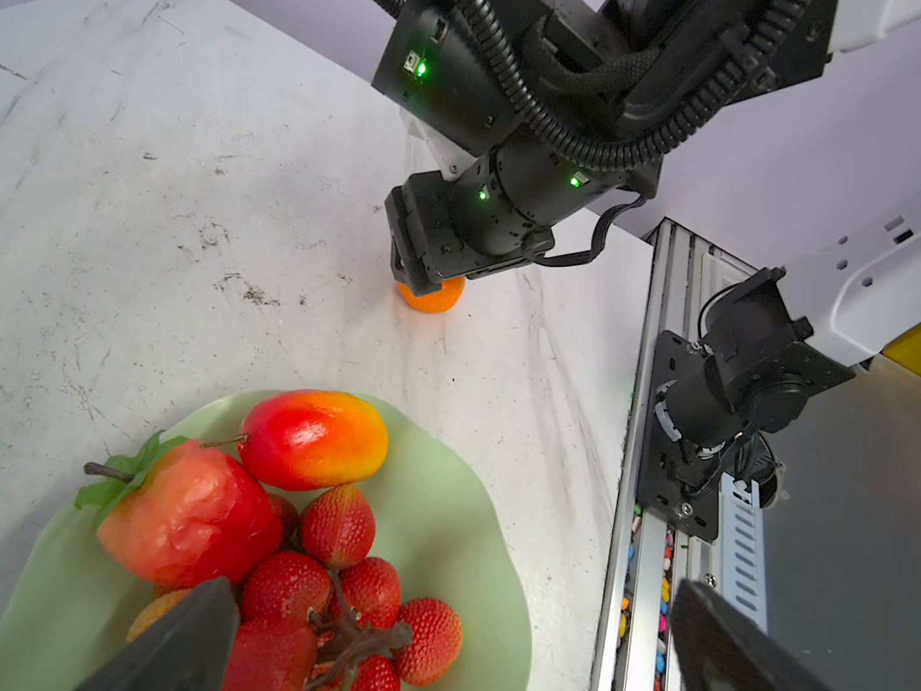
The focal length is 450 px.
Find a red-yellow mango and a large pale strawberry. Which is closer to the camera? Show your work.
Red-yellow mango: pixel (315, 438), depth ≈ 21.0 cm
Large pale strawberry: pixel (191, 514), depth ≈ 18.5 cm
Comparison: 18.5 < 21.0
Closer to the camera: large pale strawberry
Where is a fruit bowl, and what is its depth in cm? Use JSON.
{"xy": [452, 487], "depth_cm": 26.2}
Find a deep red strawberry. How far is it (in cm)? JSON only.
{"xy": [259, 679], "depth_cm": 15.9}
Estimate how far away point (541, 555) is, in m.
0.314
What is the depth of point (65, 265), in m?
0.318
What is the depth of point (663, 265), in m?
0.551
